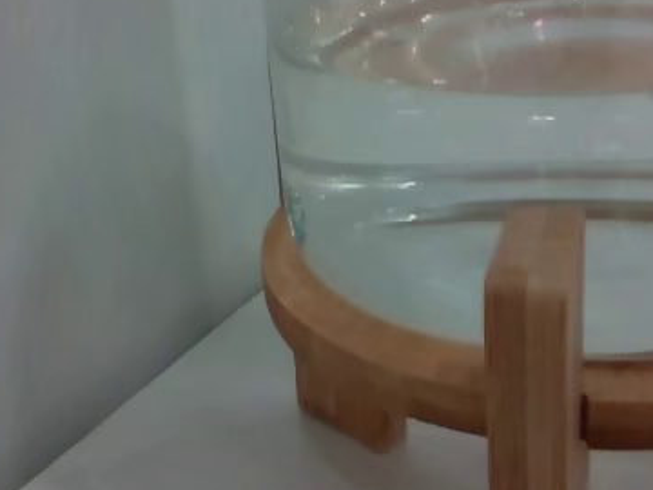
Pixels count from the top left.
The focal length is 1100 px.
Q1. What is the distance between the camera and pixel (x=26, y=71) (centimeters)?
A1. 34.3 centimeters

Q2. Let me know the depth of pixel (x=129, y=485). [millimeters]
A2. 367 millimeters

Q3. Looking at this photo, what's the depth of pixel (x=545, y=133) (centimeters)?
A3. 22.3 centimeters

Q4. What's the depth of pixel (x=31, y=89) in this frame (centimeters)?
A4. 34.7 centimeters

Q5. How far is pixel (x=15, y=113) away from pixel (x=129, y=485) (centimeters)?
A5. 12.9 centimeters

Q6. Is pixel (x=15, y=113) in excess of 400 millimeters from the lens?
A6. no

